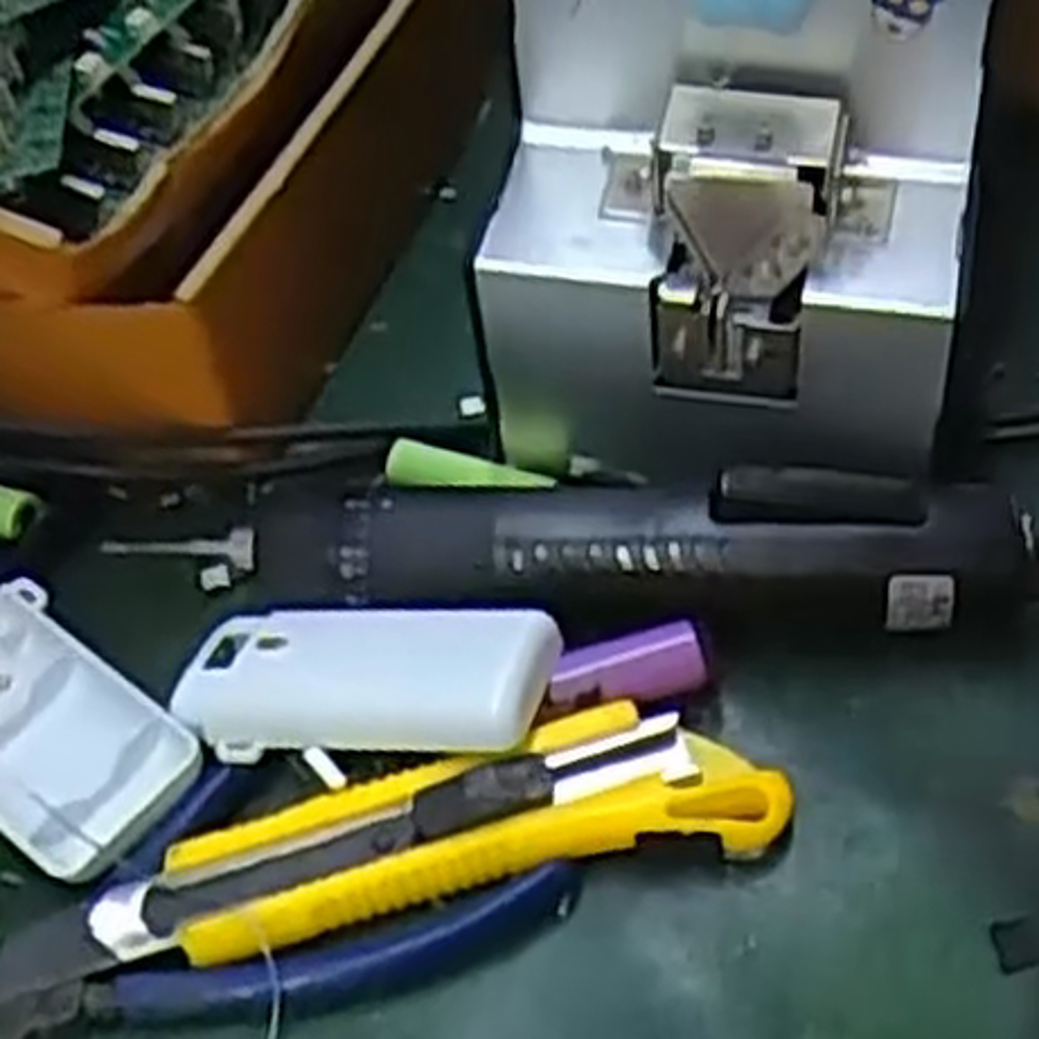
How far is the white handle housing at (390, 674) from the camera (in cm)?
39.9
